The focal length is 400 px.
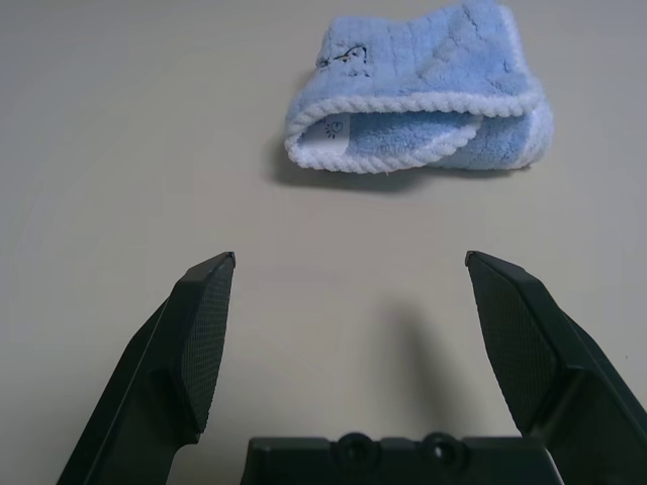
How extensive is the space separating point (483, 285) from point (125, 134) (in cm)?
22.1

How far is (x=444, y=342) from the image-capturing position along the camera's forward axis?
0.505ft

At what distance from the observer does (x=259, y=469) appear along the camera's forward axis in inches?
2.43

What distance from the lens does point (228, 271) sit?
12.3 cm

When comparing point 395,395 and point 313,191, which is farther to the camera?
point 313,191

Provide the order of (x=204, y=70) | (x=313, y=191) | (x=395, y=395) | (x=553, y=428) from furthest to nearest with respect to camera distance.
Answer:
(x=204, y=70)
(x=313, y=191)
(x=395, y=395)
(x=553, y=428)

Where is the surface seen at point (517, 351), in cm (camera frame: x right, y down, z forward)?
(4.8, 2.6, 9.4)

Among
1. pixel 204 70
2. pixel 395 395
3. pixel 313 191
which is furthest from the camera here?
pixel 204 70

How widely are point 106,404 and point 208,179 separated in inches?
6.30

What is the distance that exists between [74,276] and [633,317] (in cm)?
23.6

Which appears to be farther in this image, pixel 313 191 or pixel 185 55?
pixel 185 55

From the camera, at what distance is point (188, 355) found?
85 millimetres

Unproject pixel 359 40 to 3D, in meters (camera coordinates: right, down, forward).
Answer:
(0.024, -0.114, 0.222)

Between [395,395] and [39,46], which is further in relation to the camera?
[39,46]

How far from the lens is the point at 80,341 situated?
0.520 feet

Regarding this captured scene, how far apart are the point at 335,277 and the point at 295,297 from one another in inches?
0.77

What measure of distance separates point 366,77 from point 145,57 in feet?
0.673

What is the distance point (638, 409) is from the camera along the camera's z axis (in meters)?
0.067

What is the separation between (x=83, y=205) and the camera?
0.203m

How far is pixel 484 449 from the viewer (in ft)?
0.202

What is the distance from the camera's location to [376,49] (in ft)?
0.704

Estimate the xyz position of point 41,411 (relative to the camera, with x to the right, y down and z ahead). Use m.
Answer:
(-0.101, 0.063, 0.143)

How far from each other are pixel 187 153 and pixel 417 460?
21.1 cm
